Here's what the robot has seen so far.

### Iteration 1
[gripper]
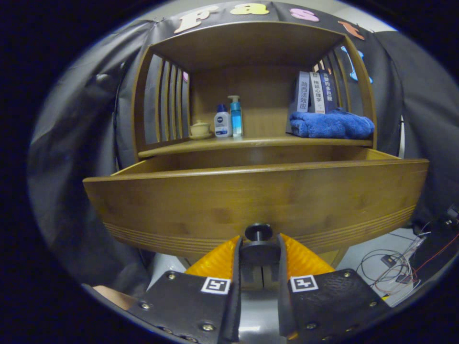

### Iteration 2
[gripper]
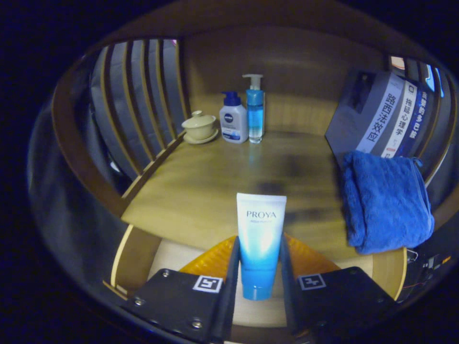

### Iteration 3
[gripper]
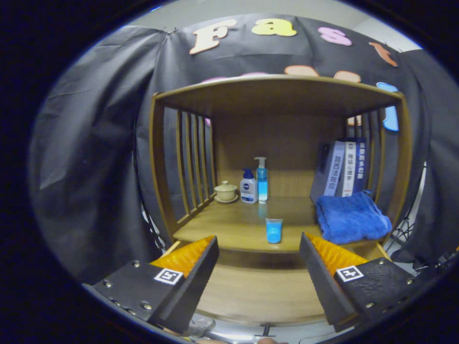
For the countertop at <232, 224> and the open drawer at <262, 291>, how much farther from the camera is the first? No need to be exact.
About 16 cm further away.

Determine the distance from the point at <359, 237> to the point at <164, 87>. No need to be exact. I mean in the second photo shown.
48 cm

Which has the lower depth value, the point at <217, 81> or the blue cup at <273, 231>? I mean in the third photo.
The point at <217, 81> is nearer the lens.

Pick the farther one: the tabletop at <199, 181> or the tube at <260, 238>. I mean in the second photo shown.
The farther one is the tabletop.

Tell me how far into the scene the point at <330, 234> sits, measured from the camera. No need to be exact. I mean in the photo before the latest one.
17 cm.

